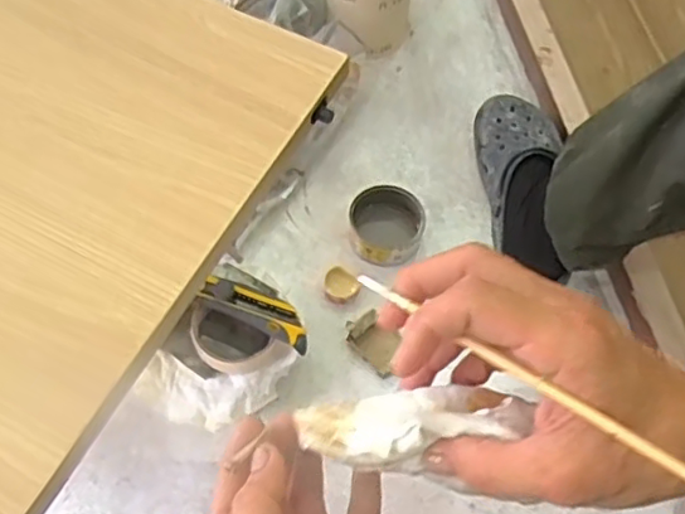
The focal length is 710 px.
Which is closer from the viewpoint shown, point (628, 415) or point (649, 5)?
point (628, 415)

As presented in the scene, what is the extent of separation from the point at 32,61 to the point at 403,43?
599mm

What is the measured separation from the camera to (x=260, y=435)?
327 millimetres

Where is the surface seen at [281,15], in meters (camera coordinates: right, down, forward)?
(-0.076, -0.299, 0.878)

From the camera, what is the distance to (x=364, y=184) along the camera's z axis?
87.1 centimetres

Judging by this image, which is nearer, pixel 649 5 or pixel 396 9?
pixel 396 9

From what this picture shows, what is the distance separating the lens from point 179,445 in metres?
0.705

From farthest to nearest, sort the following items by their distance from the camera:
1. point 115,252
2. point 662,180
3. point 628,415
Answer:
1. point 662,180
2. point 115,252
3. point 628,415

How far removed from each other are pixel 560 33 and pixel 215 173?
131.5cm

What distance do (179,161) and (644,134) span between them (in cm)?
39.3

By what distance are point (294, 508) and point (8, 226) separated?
0.766 ft

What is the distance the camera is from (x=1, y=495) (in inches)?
13.47

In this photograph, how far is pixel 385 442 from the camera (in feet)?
0.989

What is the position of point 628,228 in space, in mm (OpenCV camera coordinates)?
(263, -26, 652)

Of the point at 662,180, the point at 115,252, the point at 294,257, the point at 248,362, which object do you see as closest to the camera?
the point at 115,252

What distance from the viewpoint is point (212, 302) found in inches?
26.67

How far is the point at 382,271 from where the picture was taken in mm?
815

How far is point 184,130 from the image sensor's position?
1.482 feet

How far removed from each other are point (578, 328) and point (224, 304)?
18.02 inches

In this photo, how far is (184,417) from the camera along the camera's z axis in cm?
67.4

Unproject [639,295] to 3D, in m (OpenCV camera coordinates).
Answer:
(0.320, 0.041, 0.767)

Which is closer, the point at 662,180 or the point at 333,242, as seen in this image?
the point at 662,180

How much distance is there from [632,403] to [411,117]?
69.0cm
